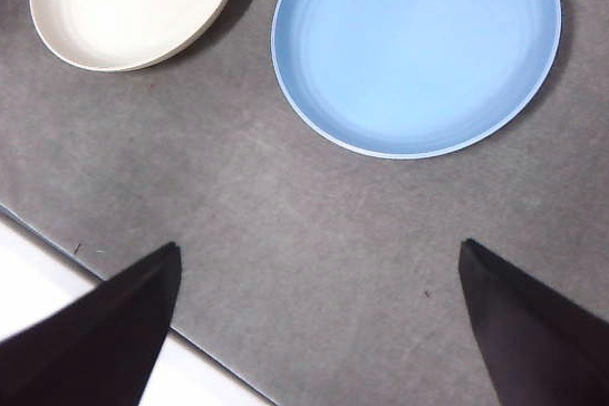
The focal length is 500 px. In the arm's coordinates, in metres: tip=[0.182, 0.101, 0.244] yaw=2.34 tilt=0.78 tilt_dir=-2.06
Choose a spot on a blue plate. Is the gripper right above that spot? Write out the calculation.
Blue plate: pixel (416, 27)
Where the gripper would land: (417, 302)
Offset right in the picture ≈ 0.012 m
Offset up in the picture ≈ 0.195 m
Picture right, in the arm's axes = (cos(yaw), sin(yaw)) = (cos(2.34), sin(2.34)) = (-0.696, 0.718)
Picture up, in the arm's axes = (-sin(yaw), cos(yaw)) = (-0.718, -0.696)
Move = offset right × picture right + offset up × picture up = 0.012 × (-0.696, 0.718) + 0.195 × (-0.718, -0.696) = (-0.148, -0.127) m
Target = tip + move = (0.182, 0.101) + (-0.148, -0.127) = (0.034, -0.026) m
Distance to move = √((-0.148)² + (-0.127)²) = 0.195 m
Lined up (within 0.02 m)? 0.195 ≥ 0.02, so no
